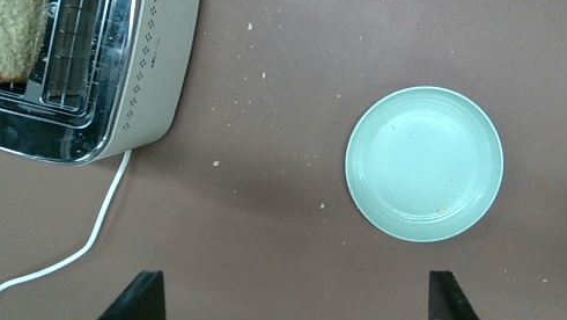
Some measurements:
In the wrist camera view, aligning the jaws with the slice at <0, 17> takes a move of 27.4 cm to the left and 12.3 cm up.
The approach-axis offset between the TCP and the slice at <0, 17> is 23.4 cm.
